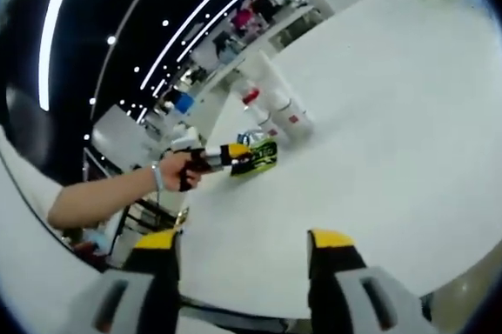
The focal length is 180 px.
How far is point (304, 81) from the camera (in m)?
0.50
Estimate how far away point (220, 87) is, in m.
2.91
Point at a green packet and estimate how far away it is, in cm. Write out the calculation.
Pixel: (264, 150)
Edges: (232, 168), (277, 150)
Size in pixels = √((277 - 232)² + (168 - 150)²) = 48 px
Actual size ≈ 11.1 cm
Depth = focal length × actual size / size in pixels = 180 × 11.1 / 48 = 41.6 cm
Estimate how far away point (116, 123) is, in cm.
354.0
